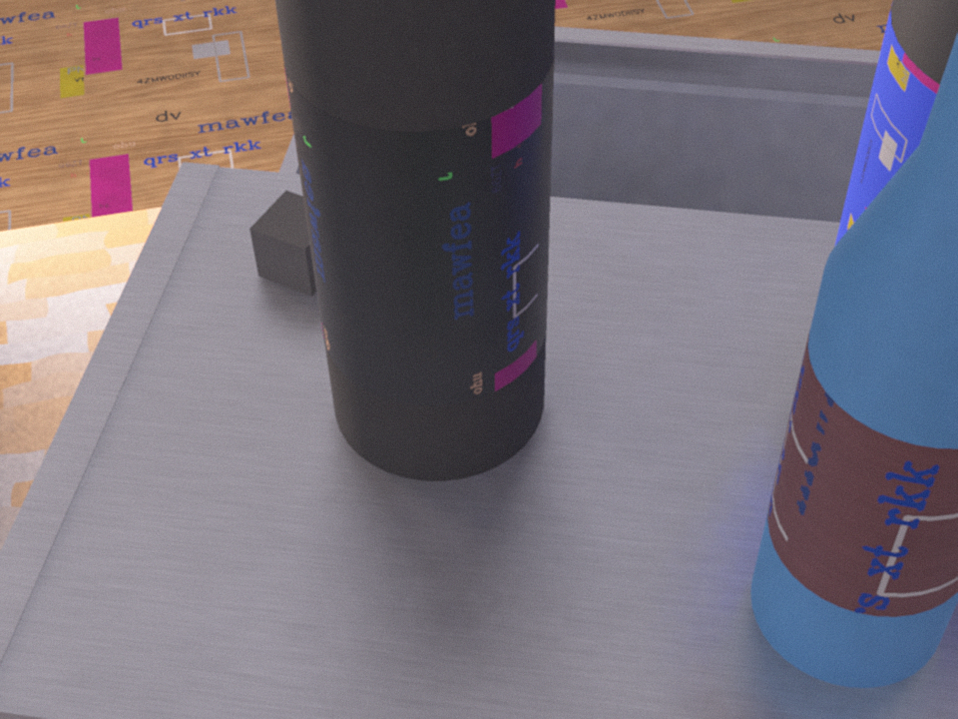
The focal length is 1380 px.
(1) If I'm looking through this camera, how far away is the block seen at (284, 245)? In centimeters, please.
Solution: 51.9
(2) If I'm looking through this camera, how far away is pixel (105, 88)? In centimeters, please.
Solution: 229.1
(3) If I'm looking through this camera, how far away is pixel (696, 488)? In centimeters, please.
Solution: 46.8
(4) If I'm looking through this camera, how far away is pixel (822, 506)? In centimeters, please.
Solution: 36.7
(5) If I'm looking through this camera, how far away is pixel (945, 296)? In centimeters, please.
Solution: 30.6
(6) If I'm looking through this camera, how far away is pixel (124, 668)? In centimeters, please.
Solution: 42.5
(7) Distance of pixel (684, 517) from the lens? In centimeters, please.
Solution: 46.0
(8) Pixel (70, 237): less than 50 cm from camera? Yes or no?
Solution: no
